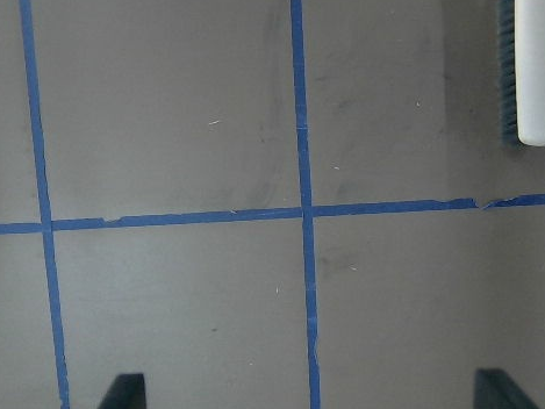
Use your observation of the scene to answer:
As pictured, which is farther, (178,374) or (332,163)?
(178,374)

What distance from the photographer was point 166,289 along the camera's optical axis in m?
0.514

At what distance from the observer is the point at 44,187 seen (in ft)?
1.648

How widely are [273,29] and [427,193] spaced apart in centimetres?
20.2

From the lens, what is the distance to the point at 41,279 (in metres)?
0.516

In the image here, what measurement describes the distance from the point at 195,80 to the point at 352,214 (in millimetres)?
188

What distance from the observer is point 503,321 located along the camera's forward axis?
20.10 inches

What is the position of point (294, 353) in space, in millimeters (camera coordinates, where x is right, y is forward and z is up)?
(21, 521, -143)

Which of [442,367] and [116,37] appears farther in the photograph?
[442,367]

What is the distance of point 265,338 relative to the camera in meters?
0.519

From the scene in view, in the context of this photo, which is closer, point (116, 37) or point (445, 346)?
point (116, 37)

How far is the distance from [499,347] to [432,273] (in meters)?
0.097

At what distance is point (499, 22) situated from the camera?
18.47 inches

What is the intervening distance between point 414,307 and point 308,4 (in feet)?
0.964

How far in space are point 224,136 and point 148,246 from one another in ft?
0.417

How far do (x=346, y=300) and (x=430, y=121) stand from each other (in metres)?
0.182

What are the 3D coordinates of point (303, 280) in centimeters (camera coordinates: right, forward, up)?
(2.9, 50.9, -7.1)

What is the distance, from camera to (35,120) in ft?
1.617

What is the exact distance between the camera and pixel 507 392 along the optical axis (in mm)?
132

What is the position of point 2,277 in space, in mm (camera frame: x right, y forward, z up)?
(-259, 517, -70)

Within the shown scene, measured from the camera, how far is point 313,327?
0.516 metres
